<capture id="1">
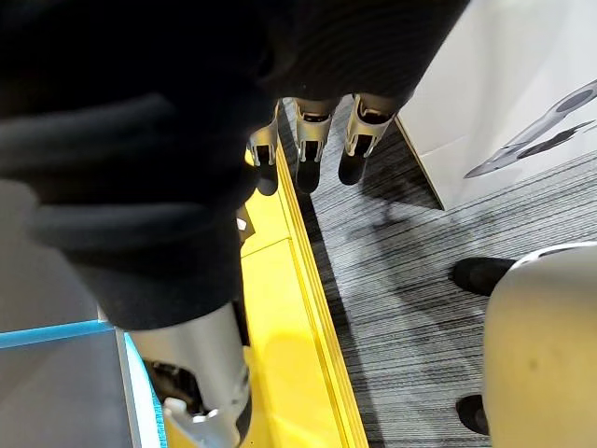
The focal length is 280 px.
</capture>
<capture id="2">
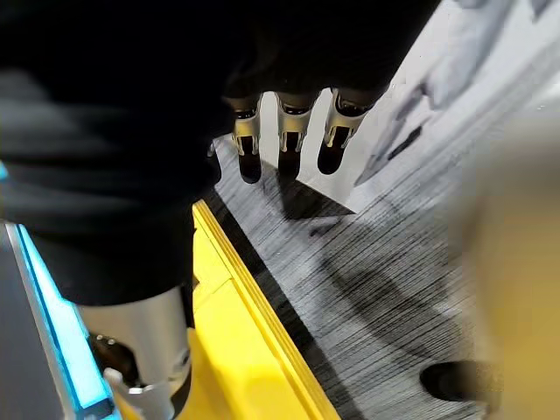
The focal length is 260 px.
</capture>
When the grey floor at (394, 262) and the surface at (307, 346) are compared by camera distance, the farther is the surface at (307, 346).
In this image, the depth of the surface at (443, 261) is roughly 50.5 cm.
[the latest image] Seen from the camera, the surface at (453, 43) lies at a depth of 23.8 cm.
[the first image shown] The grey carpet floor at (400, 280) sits 57.7 cm from the camera.
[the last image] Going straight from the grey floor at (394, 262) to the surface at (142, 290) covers 56.7 cm.
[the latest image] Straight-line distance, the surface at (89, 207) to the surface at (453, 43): 31.8 cm.
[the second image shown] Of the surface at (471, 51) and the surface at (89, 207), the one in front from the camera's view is the surface at (89, 207).
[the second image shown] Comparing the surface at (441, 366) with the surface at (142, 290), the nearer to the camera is the surface at (142, 290).
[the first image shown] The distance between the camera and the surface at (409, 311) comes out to 56.7 cm.
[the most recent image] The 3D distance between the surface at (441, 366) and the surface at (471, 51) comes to 52.6 cm.
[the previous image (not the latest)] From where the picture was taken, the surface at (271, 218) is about 51.0 cm away.
